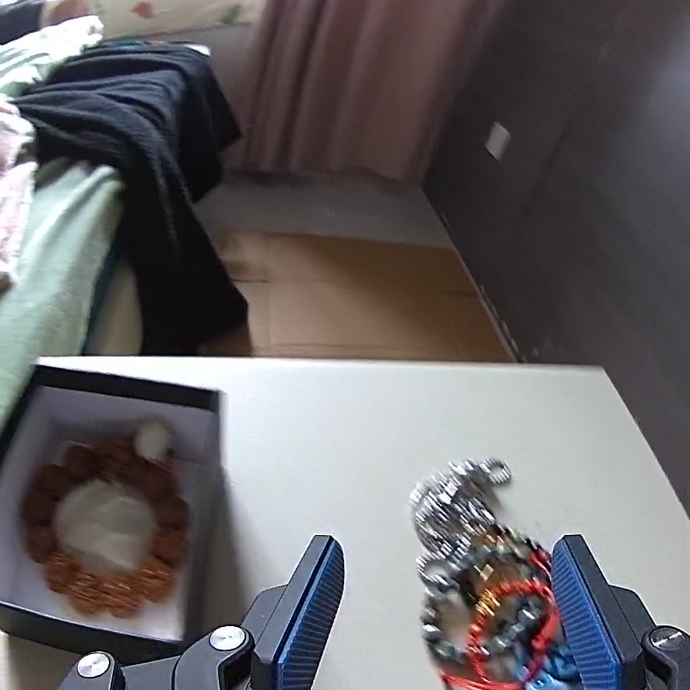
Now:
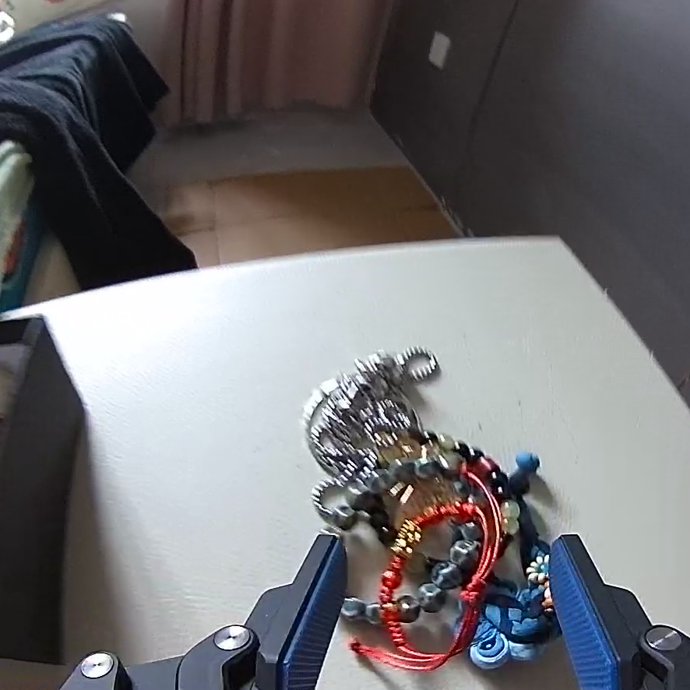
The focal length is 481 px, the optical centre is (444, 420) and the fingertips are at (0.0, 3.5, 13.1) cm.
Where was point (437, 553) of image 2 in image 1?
[507, 615]
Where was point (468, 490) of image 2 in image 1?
[534, 572]
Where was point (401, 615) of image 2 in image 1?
[482, 658]
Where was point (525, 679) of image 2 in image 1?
out of view
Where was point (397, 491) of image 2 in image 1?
[479, 568]
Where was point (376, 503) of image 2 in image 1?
[465, 576]
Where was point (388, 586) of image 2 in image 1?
[474, 636]
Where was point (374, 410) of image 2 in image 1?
[466, 506]
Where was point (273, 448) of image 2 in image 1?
[385, 525]
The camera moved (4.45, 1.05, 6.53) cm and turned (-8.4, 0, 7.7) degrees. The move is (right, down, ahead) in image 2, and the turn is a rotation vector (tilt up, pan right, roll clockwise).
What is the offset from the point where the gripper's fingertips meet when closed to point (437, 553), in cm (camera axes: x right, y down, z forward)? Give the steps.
Same point in image 1: (507, 615)
Lens distortion: too large to triangulate
Depth ≈ 17.6 cm
Right of the camera = (x - centre x) × depth / focal length = (437 - 444) × 17.6 / 481 = -0.3 cm
Down from the camera = (y - centre y) × depth / focal length = (553 - 420) × 17.6 / 481 = 4.9 cm
Offset = (right, down, depth) - fingertips = (-0.3, 4.9, 17.6) - (0.0, 3.5, 13.1) = (-0.3, 1.4, 4.5) cm
Would closing now pinch that exact spot? no
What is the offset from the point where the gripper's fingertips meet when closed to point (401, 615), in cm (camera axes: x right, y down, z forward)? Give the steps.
Same point in image 1: (482, 658)
Lens distortion: too large to triangulate
Depth ≈ 15.1 cm
Right of the camera ≈ -1.4 cm
Down from the camera ≈ 6.5 cm
Offset = (right, down, depth) - fingertips = (-1.4, 6.5, 15.1) - (0.0, 3.5, 13.1) = (-1.4, 3.0, 2.0) cm
Would closing now pinch that exact spot? no
